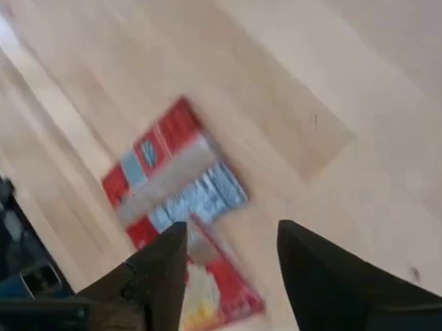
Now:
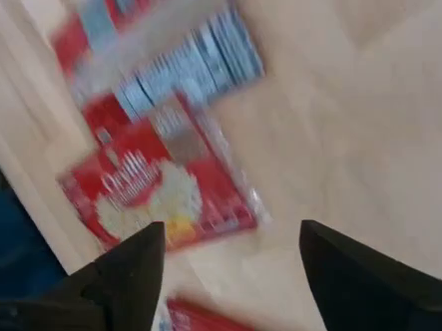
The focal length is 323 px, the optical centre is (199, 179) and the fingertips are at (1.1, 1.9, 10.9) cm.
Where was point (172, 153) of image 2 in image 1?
[193, 258]
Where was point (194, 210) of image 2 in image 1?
[215, 300]
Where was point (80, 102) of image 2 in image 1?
[125, 224]
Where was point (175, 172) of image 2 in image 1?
[197, 272]
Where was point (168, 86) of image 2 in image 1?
[185, 211]
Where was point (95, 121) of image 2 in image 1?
[136, 237]
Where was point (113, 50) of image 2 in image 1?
[145, 188]
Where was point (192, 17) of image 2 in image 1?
[195, 167]
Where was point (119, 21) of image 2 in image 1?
[147, 169]
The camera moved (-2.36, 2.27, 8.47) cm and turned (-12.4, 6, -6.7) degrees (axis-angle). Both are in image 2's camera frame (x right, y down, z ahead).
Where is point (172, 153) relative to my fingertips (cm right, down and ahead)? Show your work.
Same point in image 1: (193, 258)
Lens distortion: small
Without the rotation = (193, 258) rotated by (12.4, -6, 6.7) degrees = (155, 184)
Disparity in y = 184 − 153 = 31 px
Pixels from centre = 184 − 179 = 5 px
Depth = (focal length × move down − pixels from centre × move ahead) / disparity = (323 × 2.27 − 5 × 8.47) / 31 = (733.21 − 42.35) / 31 = 690.86 / 31 = 22.3 cm
Right of the camera = (x − centre x) × depth / focal length = (172 − 199) × 22.3 / 323 = -1.9 cm
Down from the camera = (y − centre y) × depth / focal length = (153 − 179) × 22.3 / 323 = -1.8 cm
Offset = (right, down, depth) − fingertips = (-1.9, -1.8, 22.3) − (1.1, 1.9, 10.9) = (-3.0, -3.7, 11.4) cm
Is that point where the fingertips would close? no
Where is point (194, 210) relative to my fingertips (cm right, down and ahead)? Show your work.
Same point in image 1: (215, 300)
Lens distortion: small
Without the rotation = (215, 300) rotated by (12.4, -6, 6.7) degrees = (172, 224)
Disparity in x = 172 − 194 = -22 px
Pixels from centre = 172 − 199 = -27 px
Depth = (focal length × move right − pixels from centre × move ahead) / disparity = (323 × (-2.36) − (-27) × 8.47) / (-22) = (-762.28 − (-228.69)) / (-22) = -533.59 / (-22) = 24.3 cm
Right of the camera = (x − centre x) × depth / focal length = (194 − 199) × 24.3 / 323 = -0.4 cm
Down from the camera = (y − centre y) × depth / focal length = (210 − 179) × 24.3 / 323 = 2.3 cm
Offset = (right, down, depth) − fingertips = (-0.4, 2.3, 24.3) − (1.1, 1.9, 10.9) = (-1.5, 0.4, 13.4) cm
Is that point where the fingertips would close? no
